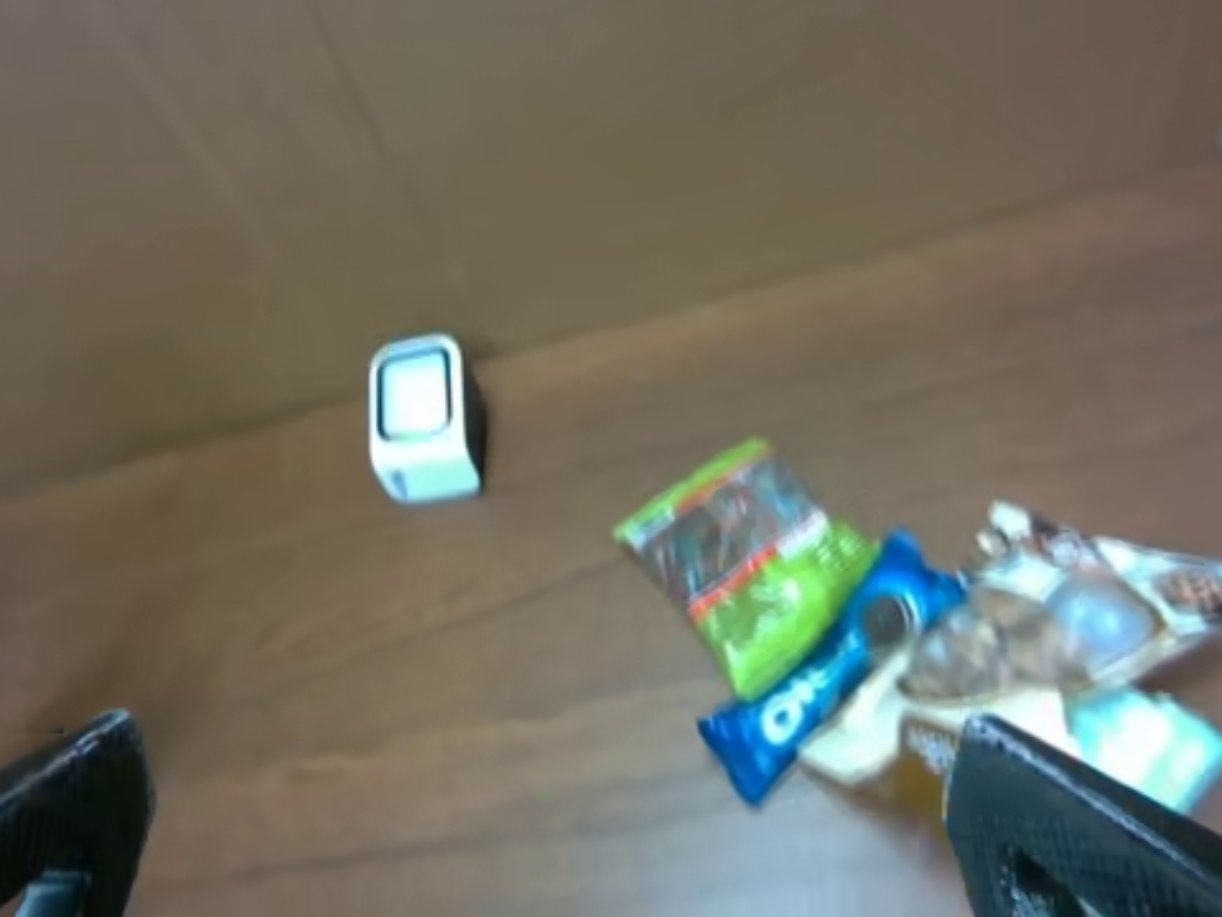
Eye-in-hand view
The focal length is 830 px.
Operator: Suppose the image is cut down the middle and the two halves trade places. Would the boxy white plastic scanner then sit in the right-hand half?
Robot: Yes
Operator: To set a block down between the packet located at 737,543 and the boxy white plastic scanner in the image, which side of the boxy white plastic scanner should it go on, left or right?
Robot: Right
